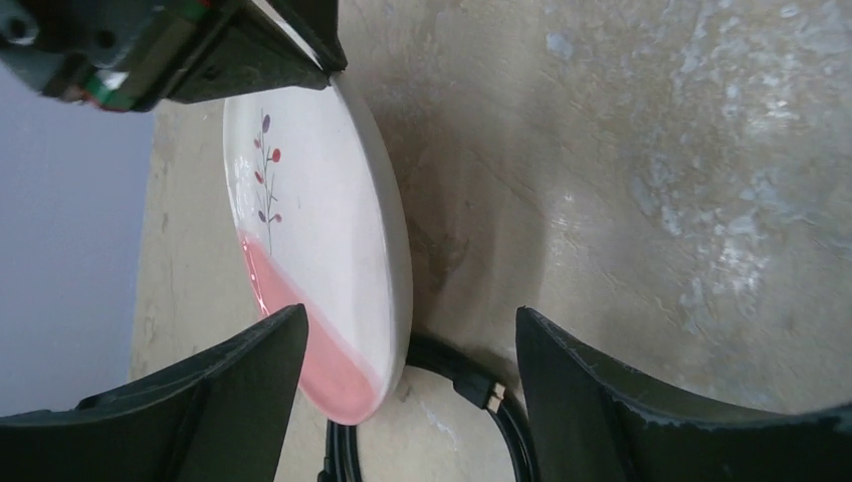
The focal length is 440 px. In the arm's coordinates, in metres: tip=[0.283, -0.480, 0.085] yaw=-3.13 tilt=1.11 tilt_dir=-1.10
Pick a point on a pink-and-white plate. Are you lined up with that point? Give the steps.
Pink-and-white plate: pixel (311, 183)
Spot straight below the gripper: (511, 307)
Gap right in the image ~ -0.076 m
Gap up in the image ~ 0.059 m
Image right, in the arm's axes = (cos(yaw), sin(yaw)) = (cos(-3.13), sin(-3.13)) = (-1.000, -0.012)
Image up, in the arm's axes = (-sin(yaw), cos(yaw)) = (0.012, -1.000)
Move = gap right * image right + gap up * image up = -0.076 * (-1.000, -0.012) + 0.059 * (0.012, -1.000) = (0.077, -0.058) m
Target = tip + move = (0.283, -0.480) + (0.077, -0.058) = (0.360, -0.538) m
Length of the move = sqrt(0.077**2 + (-0.058)**2) = 0.096 m
Lined up (within 0.02 m)? 0.096 >= 0.02, so no
